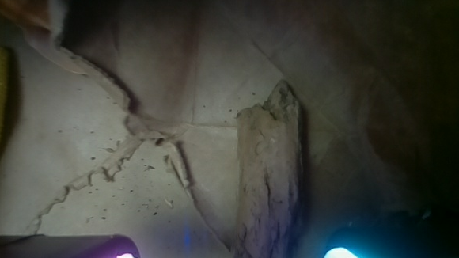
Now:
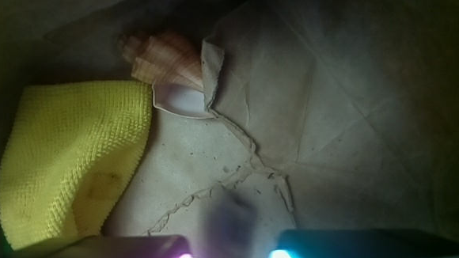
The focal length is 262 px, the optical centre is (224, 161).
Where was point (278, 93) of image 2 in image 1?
[159, 37]
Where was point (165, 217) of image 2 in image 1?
[36, 220]
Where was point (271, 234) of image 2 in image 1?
[174, 223]
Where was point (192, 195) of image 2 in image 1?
[67, 186]
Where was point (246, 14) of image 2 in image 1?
out of view
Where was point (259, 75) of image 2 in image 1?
[130, 16]
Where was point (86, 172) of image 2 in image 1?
out of view
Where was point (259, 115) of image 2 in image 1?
[136, 66]
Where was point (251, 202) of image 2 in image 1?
[143, 185]
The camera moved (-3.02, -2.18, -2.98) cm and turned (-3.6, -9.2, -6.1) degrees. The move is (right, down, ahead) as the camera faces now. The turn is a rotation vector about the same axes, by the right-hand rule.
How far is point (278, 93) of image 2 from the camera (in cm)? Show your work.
Same point in image 1: (159, 37)
Lens distortion: small
With the camera's turn undone = (159, 37) rotated by (3.6, 9.2, 6.1) degrees = (215, 15)
Disparity in y = 15 - 93 = -78 px
Pixels from centre = 15 - 161 = -146 px
Depth = (focal length × move down - pixels from centre × move ahead) / disparity = (262 × (-2.18) - (-146) × (-2.98)) / (-78) = (-571.16 - 435.08) / (-78) = -1006.24 / (-78) = 12.9 cm
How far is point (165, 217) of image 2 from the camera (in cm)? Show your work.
Same point in image 1: (36, 220)
Lens distortion: too large to triangulate
Depth by eye ≈ 14.9 cm
